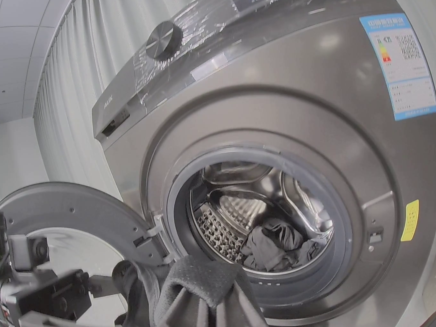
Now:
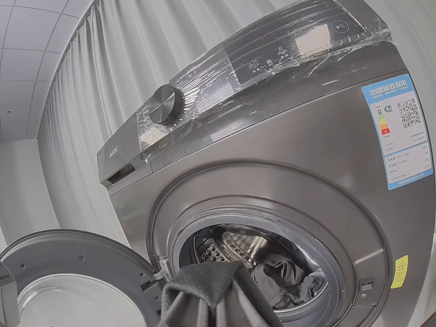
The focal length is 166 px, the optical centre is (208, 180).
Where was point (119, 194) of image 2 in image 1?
[113, 146]
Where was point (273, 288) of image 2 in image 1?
[271, 249]
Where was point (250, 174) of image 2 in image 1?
[250, 103]
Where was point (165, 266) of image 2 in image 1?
[159, 222]
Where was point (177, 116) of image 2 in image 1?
[174, 51]
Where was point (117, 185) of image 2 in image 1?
[111, 136]
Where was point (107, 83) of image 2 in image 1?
[103, 52]
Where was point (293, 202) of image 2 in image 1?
[296, 132]
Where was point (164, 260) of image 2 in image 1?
[159, 216]
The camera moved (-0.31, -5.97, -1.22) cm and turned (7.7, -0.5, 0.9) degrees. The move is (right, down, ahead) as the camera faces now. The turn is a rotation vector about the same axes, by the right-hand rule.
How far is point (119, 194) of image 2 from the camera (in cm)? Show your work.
In image 1: (113, 146)
Lens distortion: too large to triangulate
Depth: about 36.5 cm
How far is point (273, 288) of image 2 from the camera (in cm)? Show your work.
In image 1: (271, 249)
Lens distortion: too large to triangulate
Depth: about 35.5 cm
